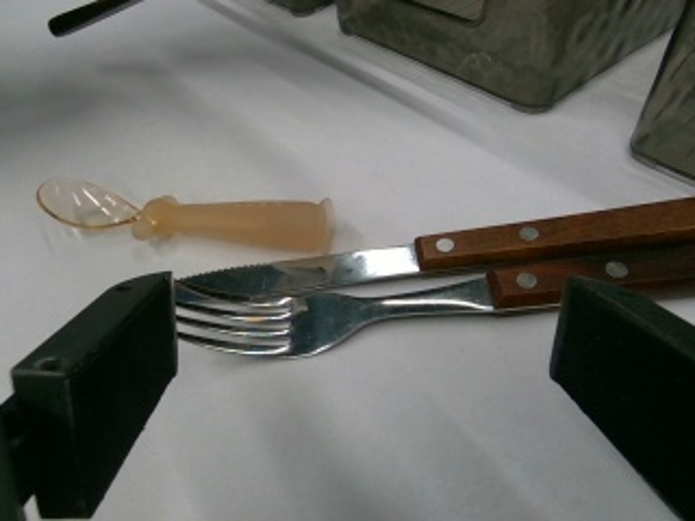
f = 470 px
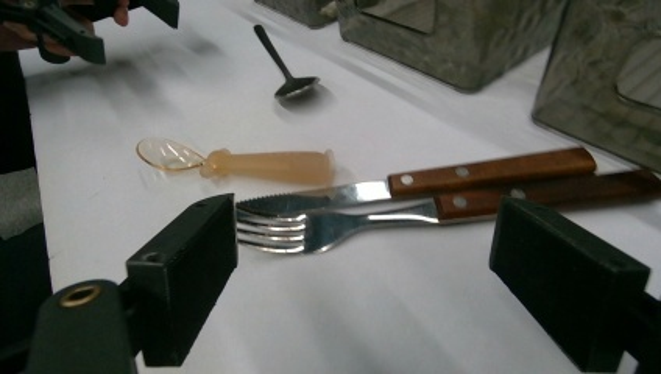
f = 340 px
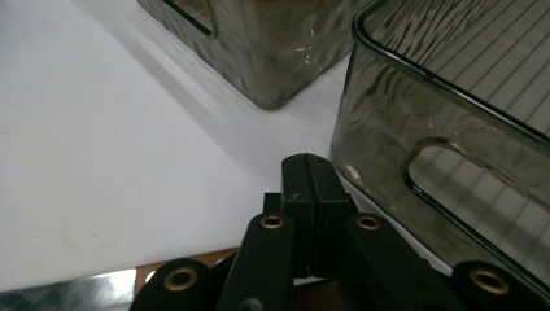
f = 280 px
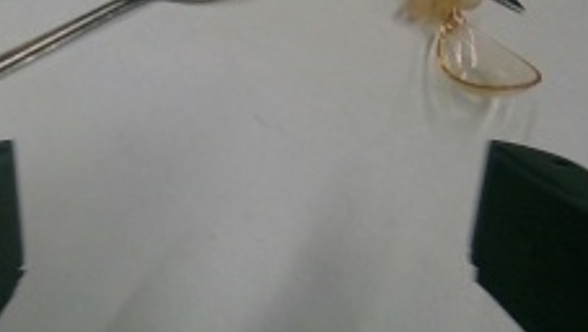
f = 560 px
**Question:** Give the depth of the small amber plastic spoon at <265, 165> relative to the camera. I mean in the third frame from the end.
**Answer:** 0.196 m.

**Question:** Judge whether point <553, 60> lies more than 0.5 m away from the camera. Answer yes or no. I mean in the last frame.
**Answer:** No.

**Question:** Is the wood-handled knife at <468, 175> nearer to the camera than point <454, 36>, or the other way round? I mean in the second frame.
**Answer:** The wood-handled knife at <468, 175>.

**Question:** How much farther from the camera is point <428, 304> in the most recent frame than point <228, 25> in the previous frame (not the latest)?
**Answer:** 0.028 m.

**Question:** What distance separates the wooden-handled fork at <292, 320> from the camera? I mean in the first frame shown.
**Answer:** 0.157 m.

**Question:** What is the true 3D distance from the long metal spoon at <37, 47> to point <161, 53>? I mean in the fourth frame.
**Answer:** 0.040 m.

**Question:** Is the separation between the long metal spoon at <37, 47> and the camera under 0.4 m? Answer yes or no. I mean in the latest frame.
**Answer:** Yes.

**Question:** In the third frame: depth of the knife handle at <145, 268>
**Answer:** 0.117 m.

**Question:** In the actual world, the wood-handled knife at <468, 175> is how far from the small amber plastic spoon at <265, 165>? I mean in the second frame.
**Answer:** 0.109 m.

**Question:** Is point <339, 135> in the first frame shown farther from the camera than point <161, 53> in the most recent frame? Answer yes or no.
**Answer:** Yes.

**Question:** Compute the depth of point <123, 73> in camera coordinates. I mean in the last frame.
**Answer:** 0.169 m.

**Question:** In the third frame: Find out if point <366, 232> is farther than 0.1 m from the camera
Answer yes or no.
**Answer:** No.

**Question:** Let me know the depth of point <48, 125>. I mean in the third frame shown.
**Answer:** 0.162 m.

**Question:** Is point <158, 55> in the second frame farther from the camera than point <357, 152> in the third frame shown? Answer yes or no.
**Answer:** Yes.

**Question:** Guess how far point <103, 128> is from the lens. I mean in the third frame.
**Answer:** 0.159 m.

